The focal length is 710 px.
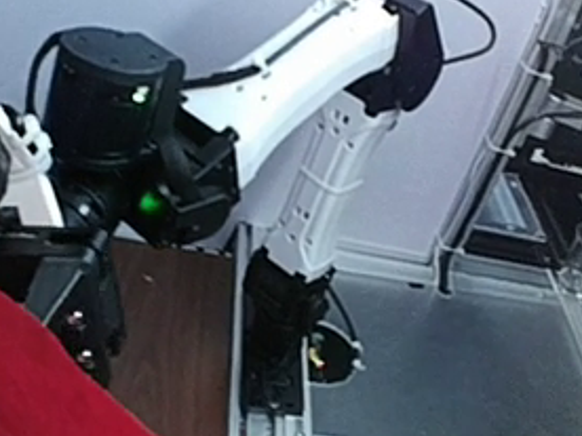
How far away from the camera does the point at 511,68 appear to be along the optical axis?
83.5 cm

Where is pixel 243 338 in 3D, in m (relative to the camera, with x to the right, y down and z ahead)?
(-0.055, 0.140, 0.816)

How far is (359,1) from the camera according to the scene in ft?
1.68

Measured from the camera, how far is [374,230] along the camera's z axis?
38.82 inches

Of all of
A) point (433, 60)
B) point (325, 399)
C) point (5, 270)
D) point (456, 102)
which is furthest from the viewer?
point (456, 102)

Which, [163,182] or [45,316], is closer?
[45,316]

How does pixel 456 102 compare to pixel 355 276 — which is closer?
pixel 456 102

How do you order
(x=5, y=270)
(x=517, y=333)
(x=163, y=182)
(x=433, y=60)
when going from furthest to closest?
1. (x=517, y=333)
2. (x=433, y=60)
3. (x=163, y=182)
4. (x=5, y=270)

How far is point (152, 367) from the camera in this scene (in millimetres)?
752

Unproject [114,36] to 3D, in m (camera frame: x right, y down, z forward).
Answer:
(-0.094, -0.097, 0.364)

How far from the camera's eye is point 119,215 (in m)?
0.39

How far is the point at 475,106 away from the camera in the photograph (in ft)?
2.85

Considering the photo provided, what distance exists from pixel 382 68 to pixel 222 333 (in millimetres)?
390

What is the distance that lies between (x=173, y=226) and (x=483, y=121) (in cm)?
58.2

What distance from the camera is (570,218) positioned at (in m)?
1.26

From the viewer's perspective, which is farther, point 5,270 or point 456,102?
point 456,102

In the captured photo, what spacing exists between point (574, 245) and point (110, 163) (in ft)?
2.97

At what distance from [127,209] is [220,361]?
0.42 metres

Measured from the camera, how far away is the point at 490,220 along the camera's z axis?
116.3 cm

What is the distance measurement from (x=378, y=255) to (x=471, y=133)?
22.1 cm

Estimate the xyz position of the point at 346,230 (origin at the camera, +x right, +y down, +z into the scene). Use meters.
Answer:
(0.077, 0.018, 0.985)

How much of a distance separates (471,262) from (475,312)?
0.11 metres

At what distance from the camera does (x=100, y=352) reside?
319 mm
